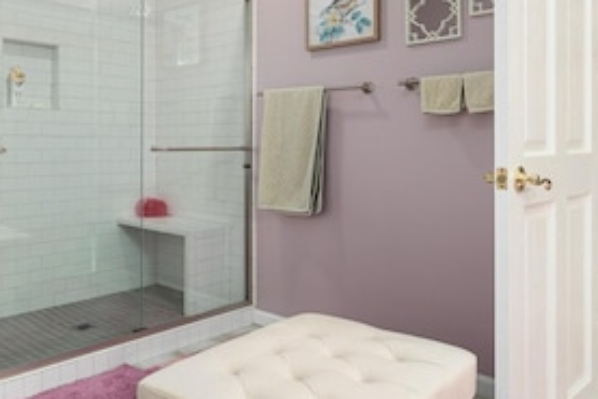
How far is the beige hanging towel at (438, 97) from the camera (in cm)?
236.7
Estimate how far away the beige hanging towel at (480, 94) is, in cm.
224.8
